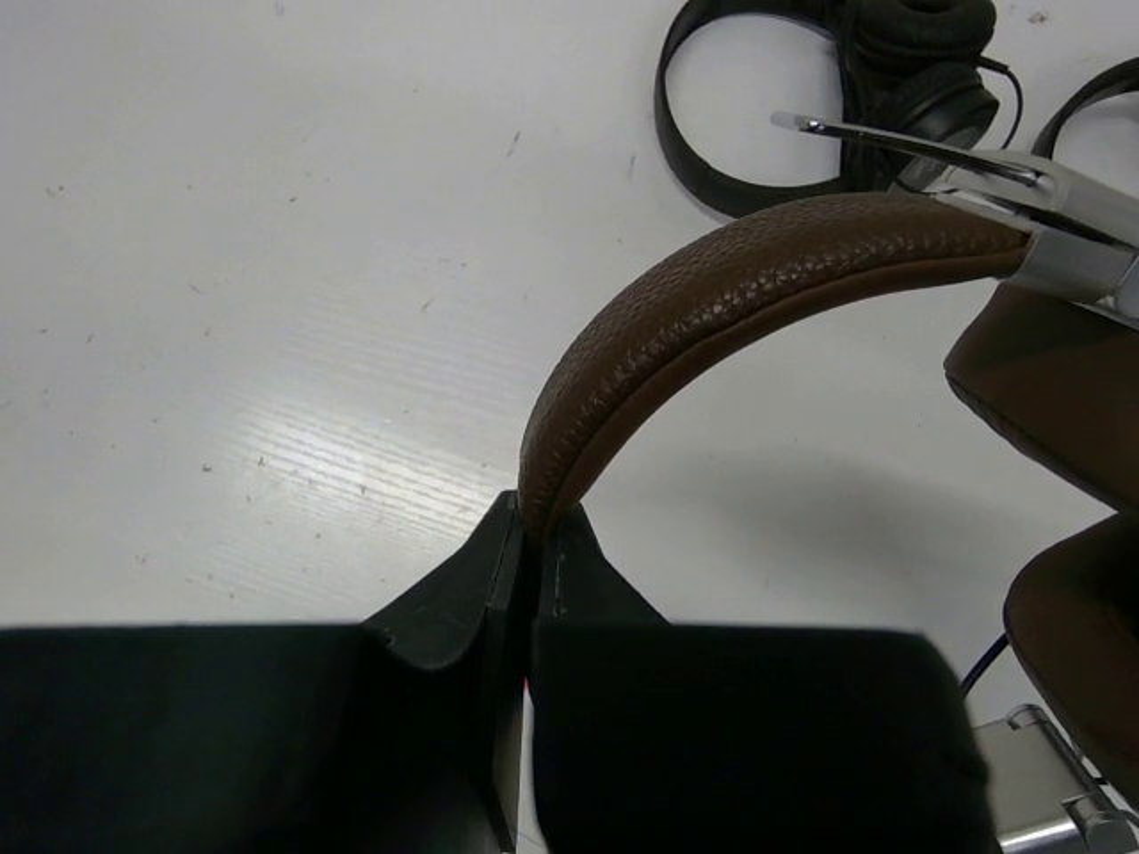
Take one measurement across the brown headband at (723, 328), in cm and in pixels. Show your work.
Real size ≈ 7.2 cm
Edges: (523, 441), (946, 205)
Size in the image = √((946 - 523)² + (441 - 205)²) = 484 px
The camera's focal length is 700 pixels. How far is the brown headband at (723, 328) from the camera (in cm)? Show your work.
Distance from the camera = focal length · real size / size in the image = 700 · 7.2 / 484 = 10.4 cm
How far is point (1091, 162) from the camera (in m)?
0.390
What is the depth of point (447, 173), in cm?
36.8
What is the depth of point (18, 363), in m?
0.337
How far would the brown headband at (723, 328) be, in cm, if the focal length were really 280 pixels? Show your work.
Distance from the camera = focal length · real size / size in the image = 280 · 7.2 / 484 = 4.2 cm
